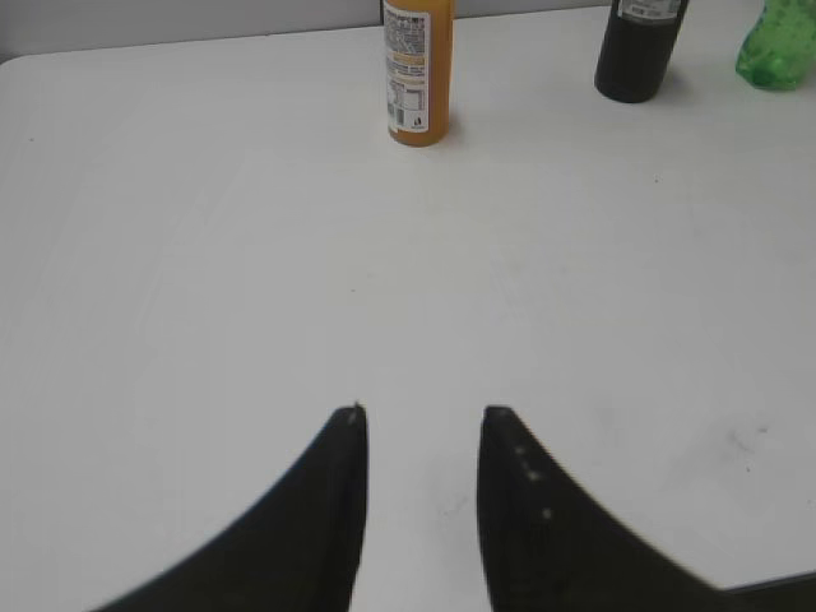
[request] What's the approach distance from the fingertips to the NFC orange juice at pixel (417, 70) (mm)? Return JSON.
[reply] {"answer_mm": 399}
